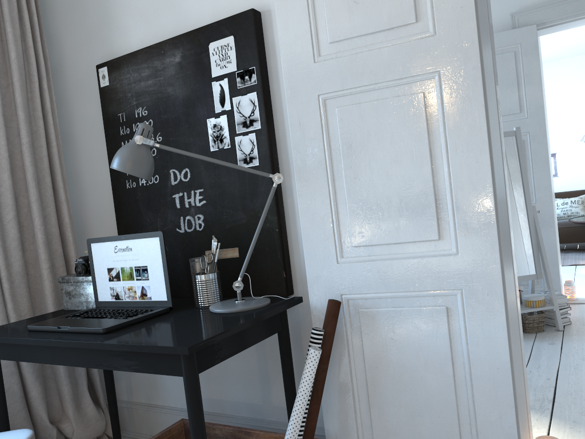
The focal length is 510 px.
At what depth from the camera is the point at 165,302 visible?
1.96 m

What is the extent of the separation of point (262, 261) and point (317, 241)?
13.8 inches

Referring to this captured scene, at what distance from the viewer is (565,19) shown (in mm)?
4083

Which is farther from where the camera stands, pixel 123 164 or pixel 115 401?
pixel 115 401

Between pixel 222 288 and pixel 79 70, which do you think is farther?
pixel 79 70

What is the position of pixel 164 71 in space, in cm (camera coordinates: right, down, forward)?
(-58, -71, 228)

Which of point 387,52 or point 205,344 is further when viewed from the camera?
point 387,52

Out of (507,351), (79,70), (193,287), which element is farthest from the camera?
(79,70)

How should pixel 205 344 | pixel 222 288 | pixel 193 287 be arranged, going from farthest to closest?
pixel 222 288, pixel 193 287, pixel 205 344

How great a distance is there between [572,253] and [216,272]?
251 inches

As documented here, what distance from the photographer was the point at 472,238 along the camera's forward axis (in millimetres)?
1650

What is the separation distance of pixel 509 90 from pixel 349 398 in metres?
3.41

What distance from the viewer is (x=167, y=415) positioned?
2540mm

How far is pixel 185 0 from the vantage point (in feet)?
7.37

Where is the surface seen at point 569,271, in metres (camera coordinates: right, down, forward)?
(3.15, 0.48, 5.75)

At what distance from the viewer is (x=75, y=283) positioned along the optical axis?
88.3 inches

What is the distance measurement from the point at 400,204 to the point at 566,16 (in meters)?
3.39

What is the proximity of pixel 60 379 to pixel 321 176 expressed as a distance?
164 centimetres

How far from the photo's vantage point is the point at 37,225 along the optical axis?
242 centimetres

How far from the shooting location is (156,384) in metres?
2.58

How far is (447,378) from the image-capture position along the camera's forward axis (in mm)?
1718

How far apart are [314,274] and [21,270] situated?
1444mm

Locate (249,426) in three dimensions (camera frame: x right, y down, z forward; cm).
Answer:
(-19, 89, 228)
